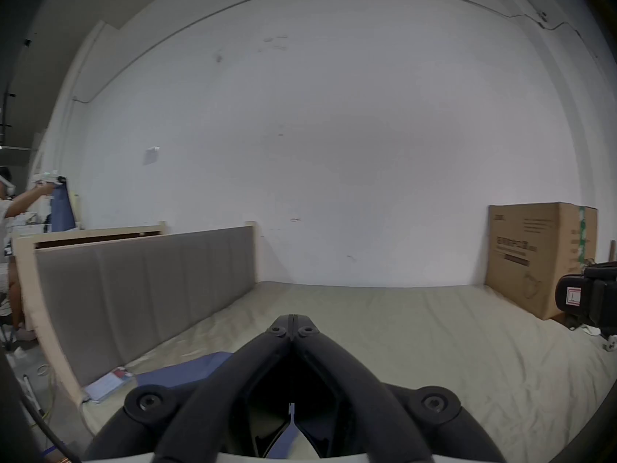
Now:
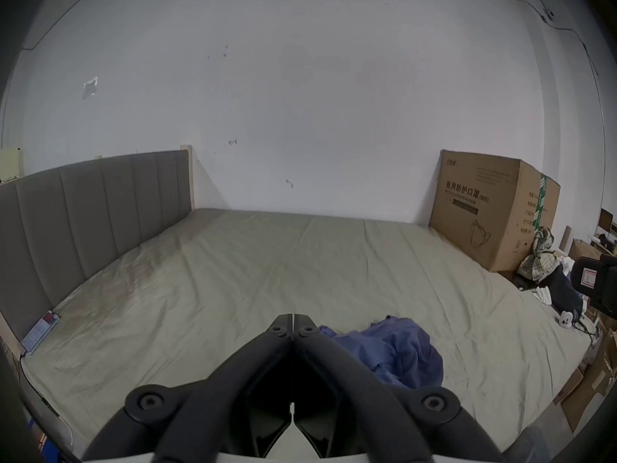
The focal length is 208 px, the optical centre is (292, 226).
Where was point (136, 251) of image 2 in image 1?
[209, 322]
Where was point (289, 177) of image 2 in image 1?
[351, 252]
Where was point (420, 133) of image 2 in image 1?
[468, 194]
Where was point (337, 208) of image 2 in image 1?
[397, 278]
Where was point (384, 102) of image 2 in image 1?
[432, 170]
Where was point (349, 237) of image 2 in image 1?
[412, 308]
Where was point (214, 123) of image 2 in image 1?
[278, 201]
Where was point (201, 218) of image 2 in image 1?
[268, 292]
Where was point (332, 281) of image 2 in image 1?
[402, 353]
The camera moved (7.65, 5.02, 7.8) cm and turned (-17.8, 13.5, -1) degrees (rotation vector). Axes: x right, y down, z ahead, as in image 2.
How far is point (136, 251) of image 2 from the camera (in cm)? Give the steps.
In image 1: (209, 322)
Lens distortion: too large to triangulate
Depth by eye ~ 62.6 cm
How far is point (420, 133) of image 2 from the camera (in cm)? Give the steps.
In image 1: (468, 194)
Lens distortion: too large to triangulate
Depth by eye ~ 99.5 cm
